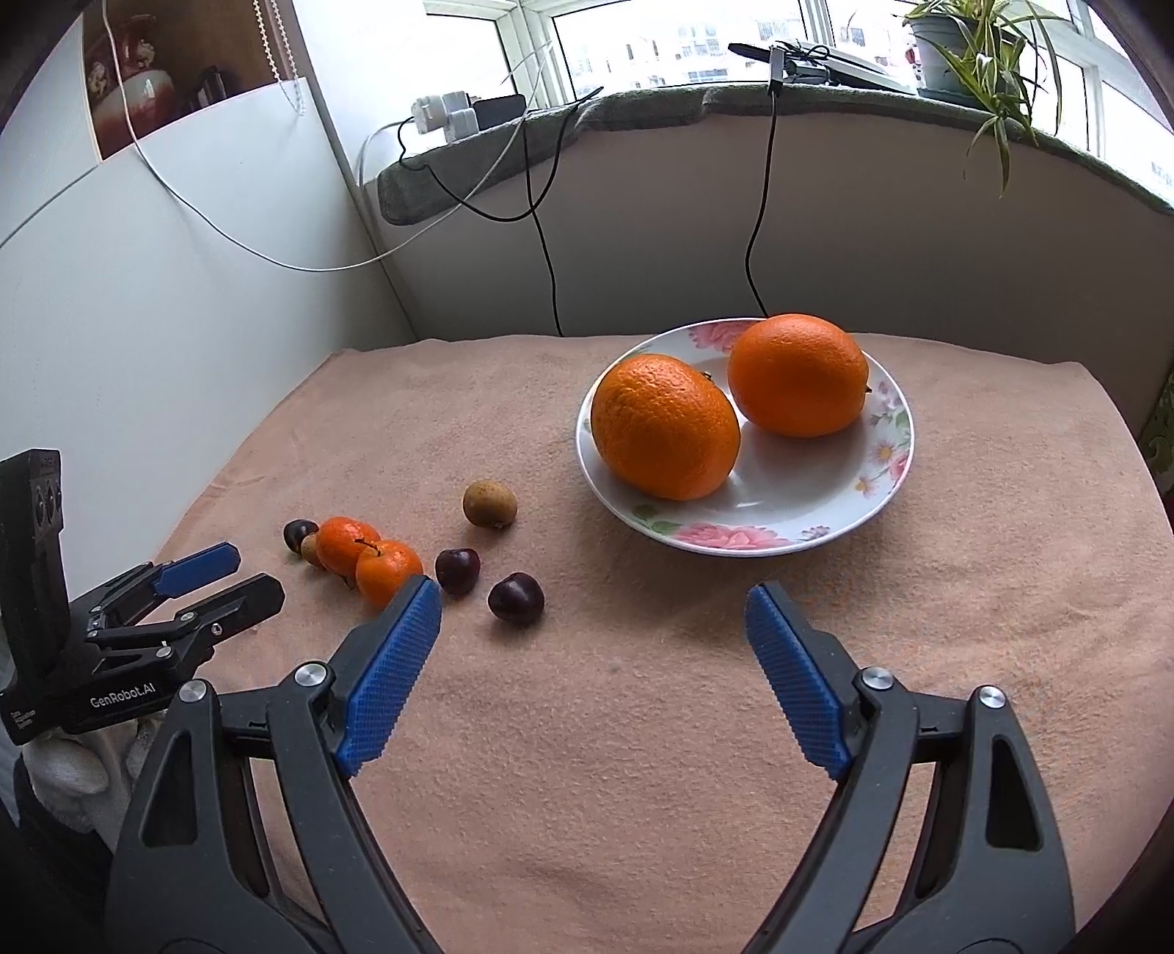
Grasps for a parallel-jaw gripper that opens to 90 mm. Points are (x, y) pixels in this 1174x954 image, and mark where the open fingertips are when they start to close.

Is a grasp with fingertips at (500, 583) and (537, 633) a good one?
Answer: Yes

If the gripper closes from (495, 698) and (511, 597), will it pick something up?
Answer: No

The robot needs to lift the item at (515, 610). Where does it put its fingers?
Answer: [[515, 651], [525, 558]]

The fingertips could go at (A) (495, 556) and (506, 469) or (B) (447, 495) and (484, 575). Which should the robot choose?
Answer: A

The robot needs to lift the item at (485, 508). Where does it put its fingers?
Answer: [[445, 513], [545, 509]]

